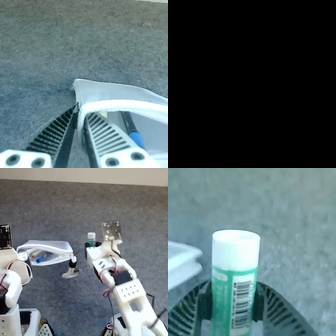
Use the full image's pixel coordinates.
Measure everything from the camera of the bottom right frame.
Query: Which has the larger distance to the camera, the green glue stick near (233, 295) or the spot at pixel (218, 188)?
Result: The spot at pixel (218, 188)
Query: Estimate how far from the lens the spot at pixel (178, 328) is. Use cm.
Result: 9.4 cm
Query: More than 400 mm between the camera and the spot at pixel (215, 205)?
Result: No
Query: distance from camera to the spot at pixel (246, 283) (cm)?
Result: 11.7 cm
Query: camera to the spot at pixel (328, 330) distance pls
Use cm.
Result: 21.2 cm
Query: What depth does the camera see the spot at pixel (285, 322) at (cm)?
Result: 10.0 cm
